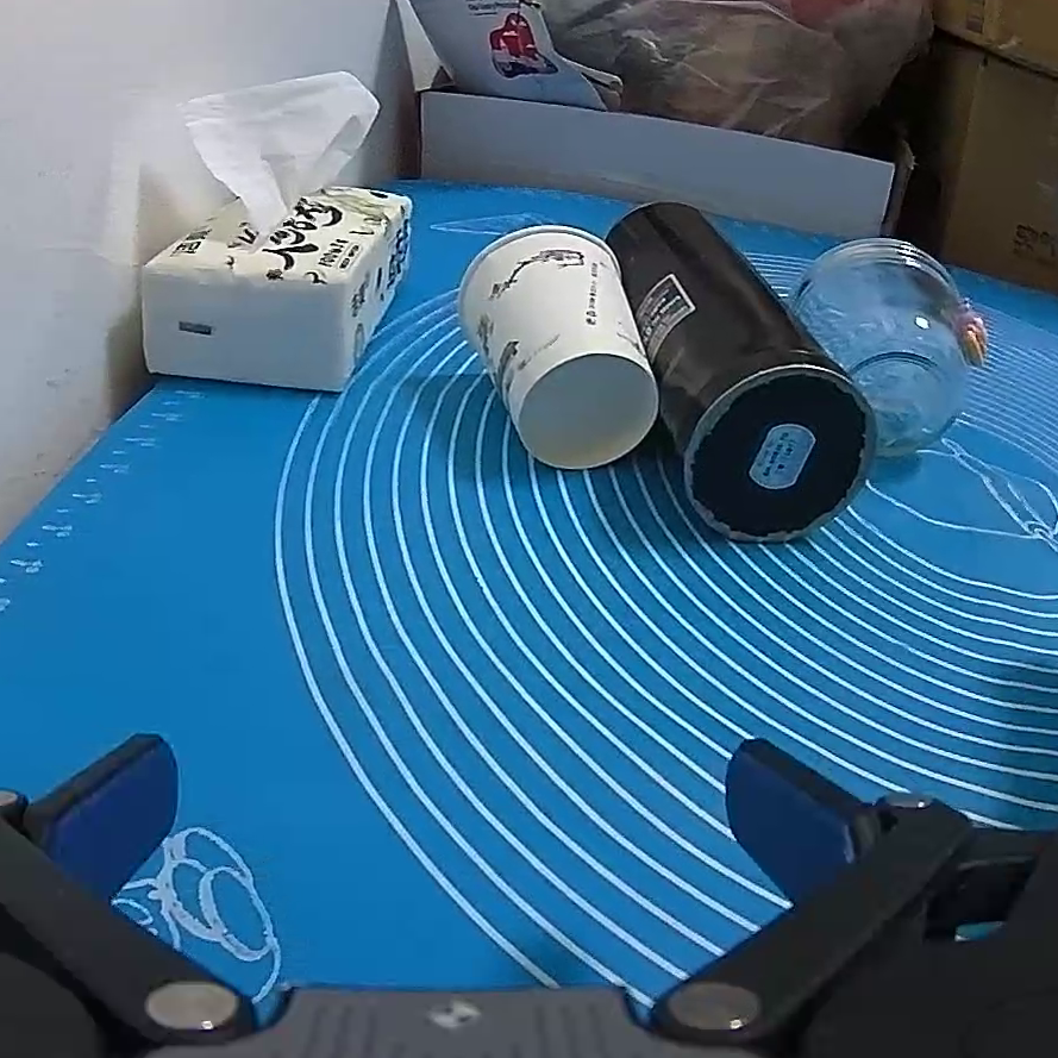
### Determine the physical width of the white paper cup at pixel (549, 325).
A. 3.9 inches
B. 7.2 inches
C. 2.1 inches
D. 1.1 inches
C. 2.1 inches

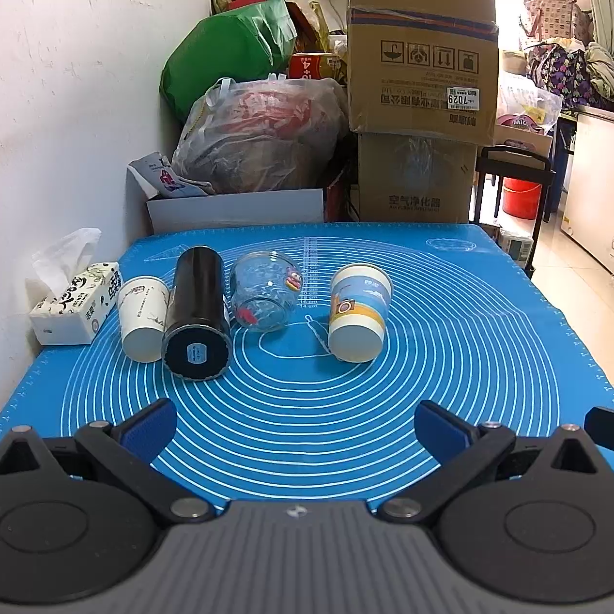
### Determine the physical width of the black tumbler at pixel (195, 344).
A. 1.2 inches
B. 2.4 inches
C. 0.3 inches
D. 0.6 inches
B. 2.4 inches

